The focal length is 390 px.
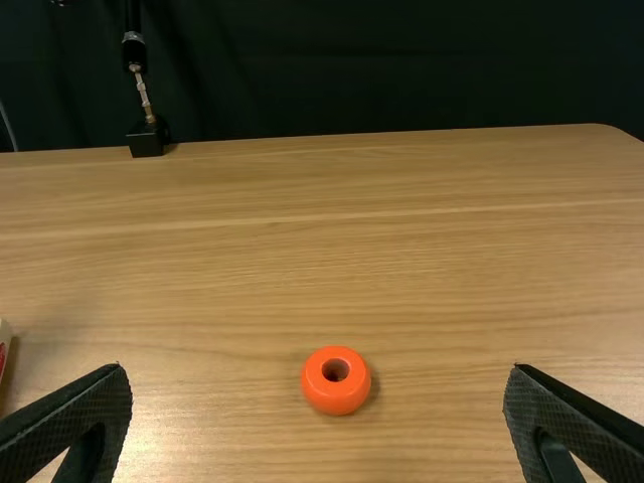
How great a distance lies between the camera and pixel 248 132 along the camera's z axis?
0.70 m

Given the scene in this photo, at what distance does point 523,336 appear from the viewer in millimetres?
281

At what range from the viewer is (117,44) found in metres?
0.62

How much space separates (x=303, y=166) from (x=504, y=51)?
38.4 cm

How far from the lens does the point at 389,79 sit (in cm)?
64.3

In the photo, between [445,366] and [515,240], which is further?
[515,240]

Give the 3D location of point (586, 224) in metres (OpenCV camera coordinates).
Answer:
(0.272, -0.018, 0.388)

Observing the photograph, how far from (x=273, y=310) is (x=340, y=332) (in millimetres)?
58

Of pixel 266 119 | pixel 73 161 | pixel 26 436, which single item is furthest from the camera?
pixel 266 119

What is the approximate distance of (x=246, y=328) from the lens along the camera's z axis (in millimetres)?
297

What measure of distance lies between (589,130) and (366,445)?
23.64 inches

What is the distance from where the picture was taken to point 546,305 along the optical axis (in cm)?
30.3

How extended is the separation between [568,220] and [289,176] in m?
0.32

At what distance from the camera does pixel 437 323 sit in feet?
0.97

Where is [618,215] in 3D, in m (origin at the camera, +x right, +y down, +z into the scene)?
(0.313, -0.028, 0.400)

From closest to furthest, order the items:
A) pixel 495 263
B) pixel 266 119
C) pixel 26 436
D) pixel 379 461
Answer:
1. pixel 26 436
2. pixel 379 461
3. pixel 495 263
4. pixel 266 119

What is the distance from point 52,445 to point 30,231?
440mm

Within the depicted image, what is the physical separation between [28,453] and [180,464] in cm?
18.1

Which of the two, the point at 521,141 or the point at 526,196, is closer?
the point at 526,196

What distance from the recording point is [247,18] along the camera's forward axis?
23.74 inches

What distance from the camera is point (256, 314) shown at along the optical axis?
1.013 feet

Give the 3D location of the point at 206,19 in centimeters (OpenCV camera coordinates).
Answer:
(-17.1, -35.1, 60.6)

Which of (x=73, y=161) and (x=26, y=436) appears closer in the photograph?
(x=26, y=436)
